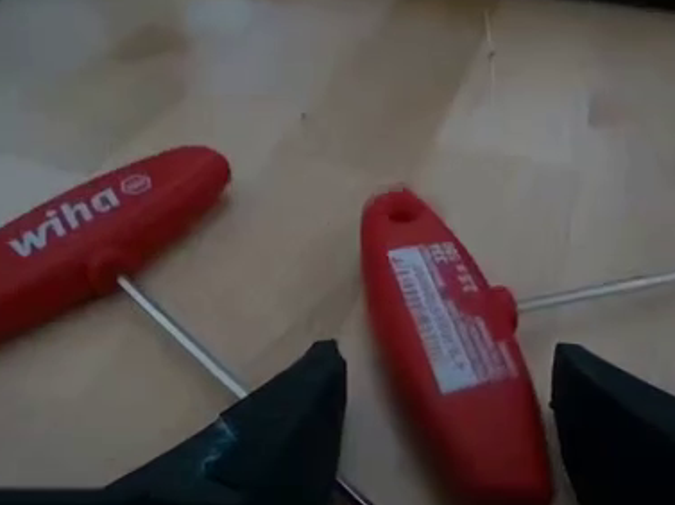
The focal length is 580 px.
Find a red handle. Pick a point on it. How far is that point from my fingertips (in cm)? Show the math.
Where the fingertips would meet: at (450, 364), depth ≈ 10.9 cm
Red handle: at (49, 262), depth ≈ 12.3 cm
Forward = object depth - fingertip depth = 12.3 - 10.9 = 1.4 cm
Right of the fingertips ≈ -8.4 cm
Down from the fingertips ≈ -1.9 cm
Distance = √(forward² + right² + down²) = √(1.4² + (-8.4)² + (-1.9)²) = 8.7 cm
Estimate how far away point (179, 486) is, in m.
0.057
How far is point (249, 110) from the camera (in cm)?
18.9
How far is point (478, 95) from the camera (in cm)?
19.5
